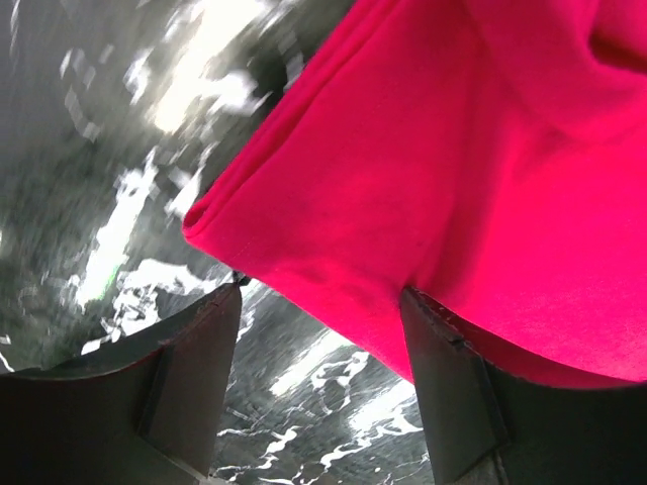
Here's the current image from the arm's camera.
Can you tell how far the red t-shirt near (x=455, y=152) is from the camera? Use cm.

approx. 11.4 cm

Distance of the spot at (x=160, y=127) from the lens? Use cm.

approx. 11.7 cm

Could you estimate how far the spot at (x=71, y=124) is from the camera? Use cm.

approx. 11.8 cm

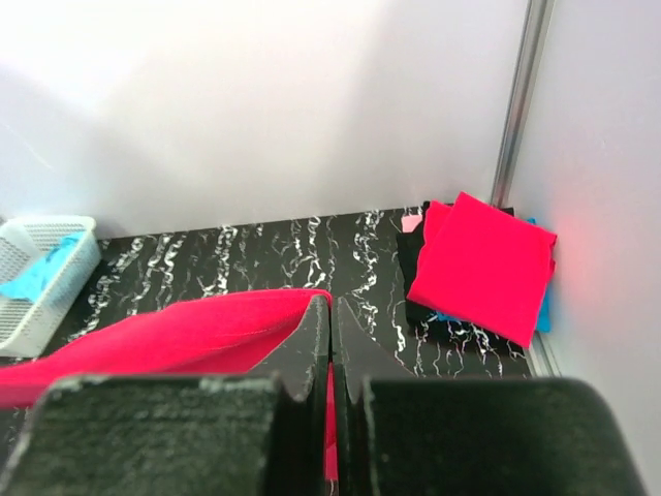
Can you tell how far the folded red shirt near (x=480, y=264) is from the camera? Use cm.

approx. 69.8 cm

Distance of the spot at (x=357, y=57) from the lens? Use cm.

approx. 69.4 cm

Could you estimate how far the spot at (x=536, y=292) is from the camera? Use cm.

approx. 68.4 cm

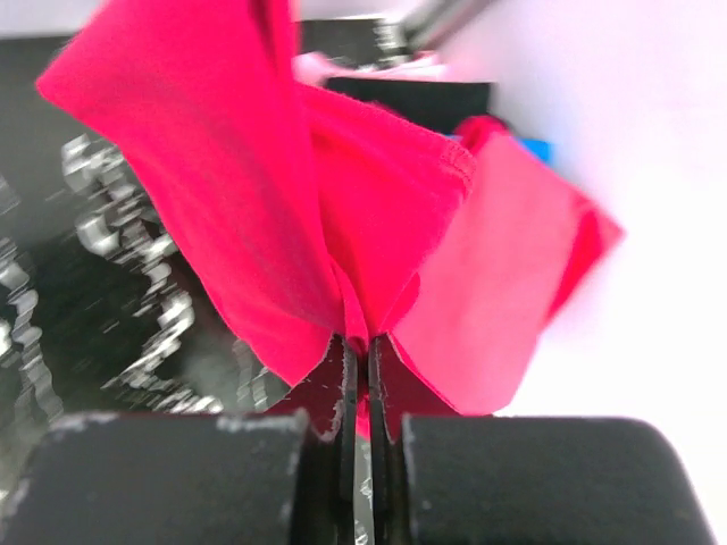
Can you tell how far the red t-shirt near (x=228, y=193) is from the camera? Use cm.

approx. 14.7 cm

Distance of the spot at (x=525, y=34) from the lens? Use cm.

approx. 36.9 cm

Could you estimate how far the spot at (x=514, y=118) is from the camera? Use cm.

approx. 40.7 cm

